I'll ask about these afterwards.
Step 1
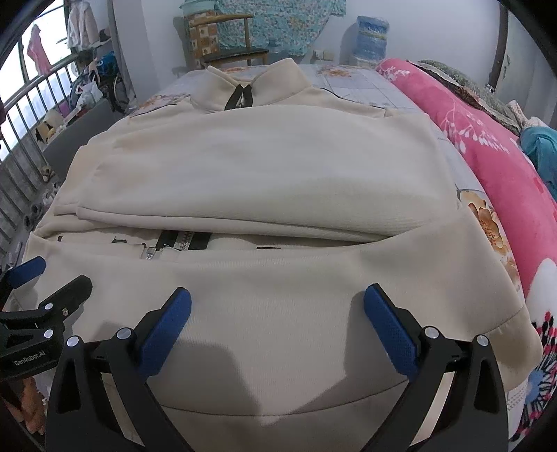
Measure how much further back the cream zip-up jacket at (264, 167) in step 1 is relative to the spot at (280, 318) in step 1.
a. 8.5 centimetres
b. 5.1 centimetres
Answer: b
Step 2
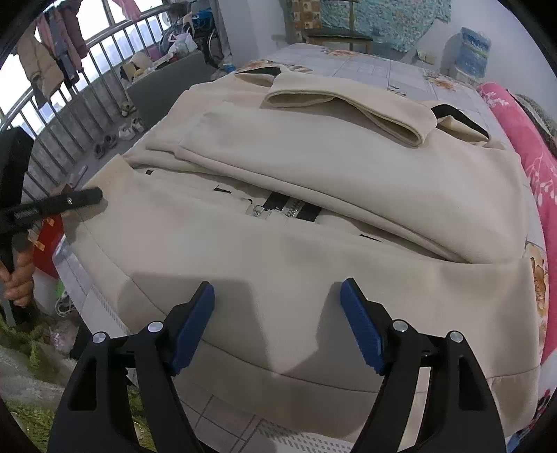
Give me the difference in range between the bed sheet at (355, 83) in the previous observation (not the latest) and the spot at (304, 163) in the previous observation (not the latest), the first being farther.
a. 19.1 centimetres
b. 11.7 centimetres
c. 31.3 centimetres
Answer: a
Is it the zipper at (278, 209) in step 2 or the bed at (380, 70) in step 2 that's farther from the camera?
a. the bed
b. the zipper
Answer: a
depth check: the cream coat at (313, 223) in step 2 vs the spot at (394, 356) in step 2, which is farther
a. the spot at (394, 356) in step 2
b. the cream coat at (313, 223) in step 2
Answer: b
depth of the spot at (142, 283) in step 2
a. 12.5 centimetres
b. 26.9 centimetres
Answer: a
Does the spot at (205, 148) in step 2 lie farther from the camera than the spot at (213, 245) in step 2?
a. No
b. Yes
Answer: b
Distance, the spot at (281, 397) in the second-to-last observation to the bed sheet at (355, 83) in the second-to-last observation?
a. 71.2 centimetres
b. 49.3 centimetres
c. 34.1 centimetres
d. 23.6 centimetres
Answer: b
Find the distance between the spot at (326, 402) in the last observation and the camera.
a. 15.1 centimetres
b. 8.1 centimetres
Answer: b
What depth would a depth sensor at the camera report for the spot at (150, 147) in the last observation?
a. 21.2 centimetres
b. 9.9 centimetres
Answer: a
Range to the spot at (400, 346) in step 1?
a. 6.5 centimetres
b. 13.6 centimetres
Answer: a
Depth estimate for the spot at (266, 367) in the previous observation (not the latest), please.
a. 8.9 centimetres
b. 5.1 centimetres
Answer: a
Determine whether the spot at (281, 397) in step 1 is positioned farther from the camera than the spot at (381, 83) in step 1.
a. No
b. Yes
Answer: a
